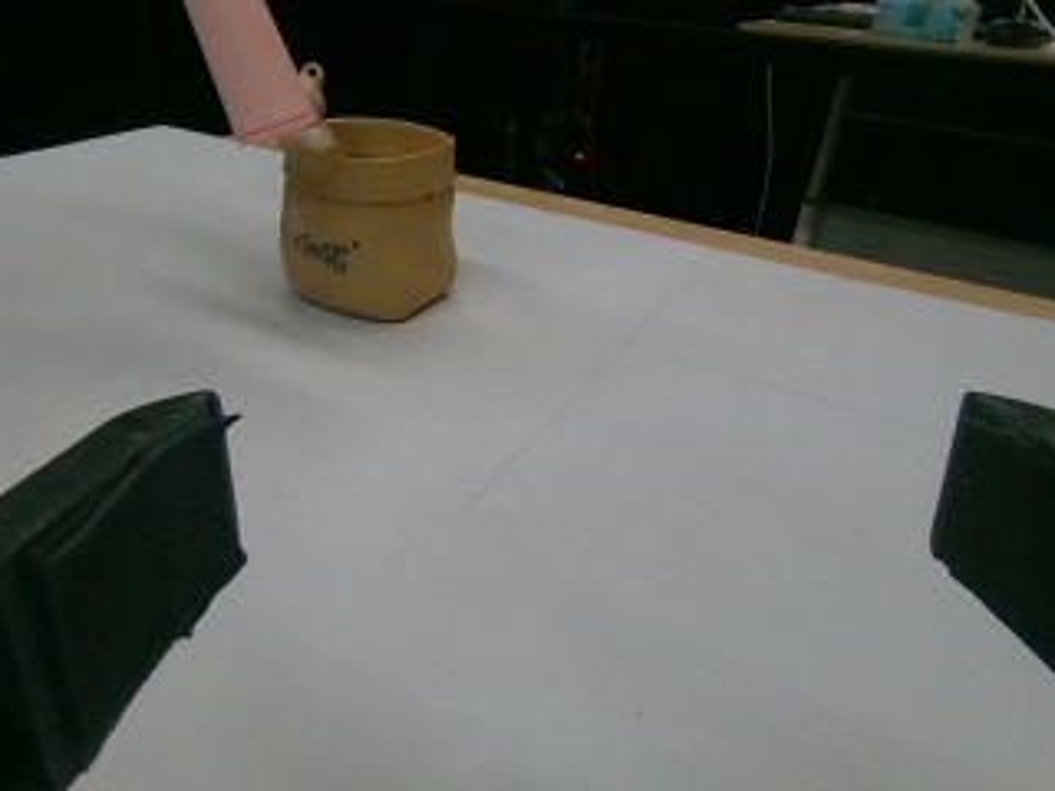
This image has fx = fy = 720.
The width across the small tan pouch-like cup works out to 3.0 in.
